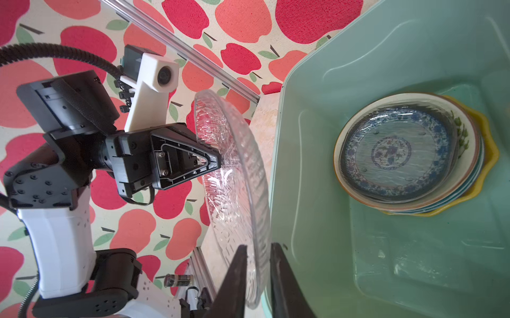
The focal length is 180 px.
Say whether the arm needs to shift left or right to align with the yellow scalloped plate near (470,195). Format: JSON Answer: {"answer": "right"}
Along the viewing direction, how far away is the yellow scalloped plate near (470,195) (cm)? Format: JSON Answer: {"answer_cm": 21.9}
